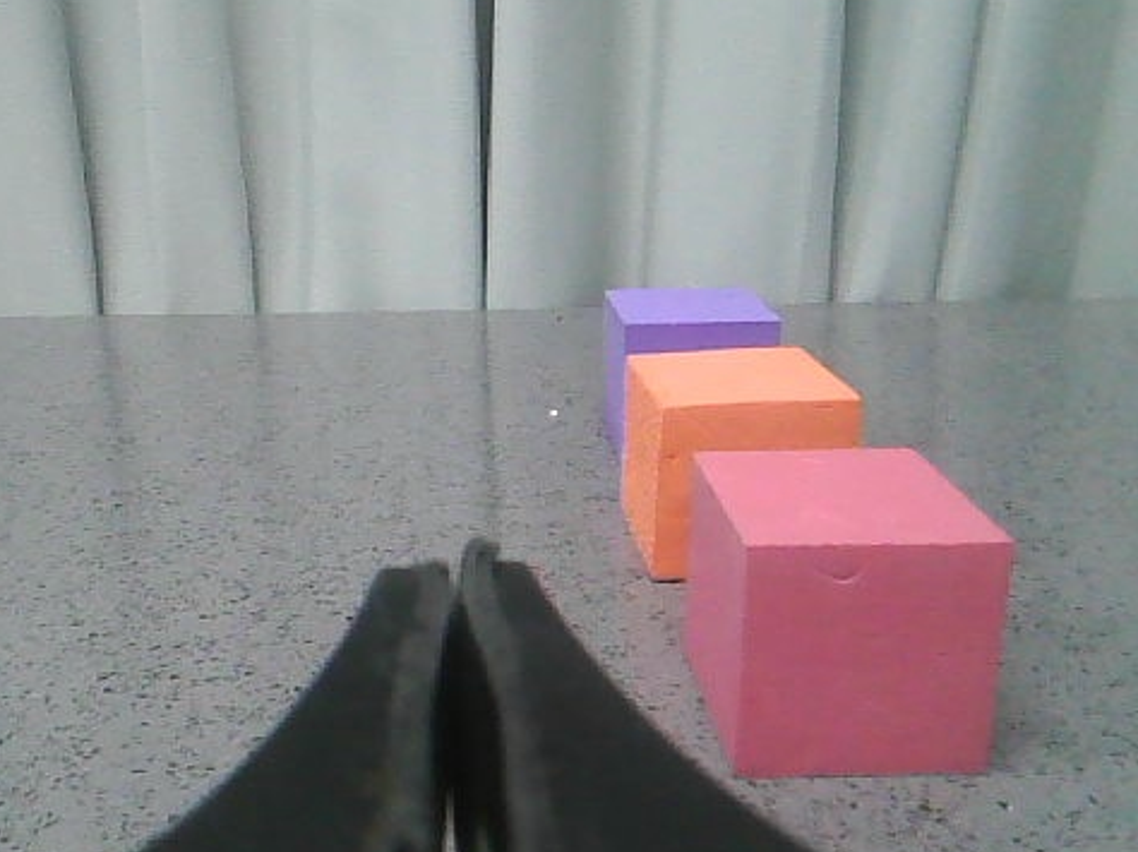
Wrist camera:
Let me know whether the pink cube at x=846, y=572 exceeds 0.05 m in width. yes
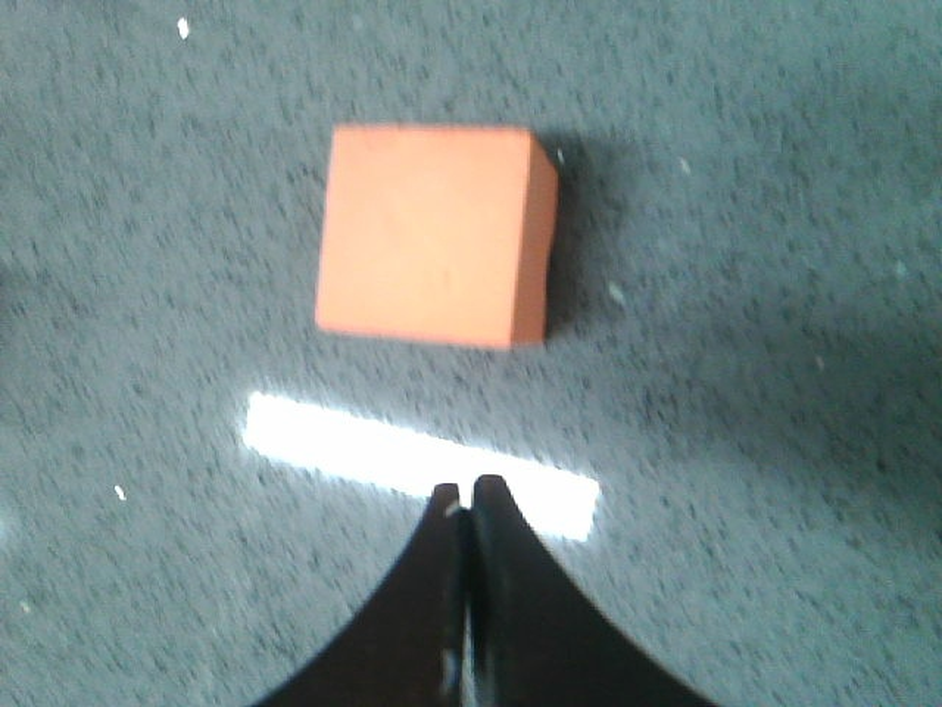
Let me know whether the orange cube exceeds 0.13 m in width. no
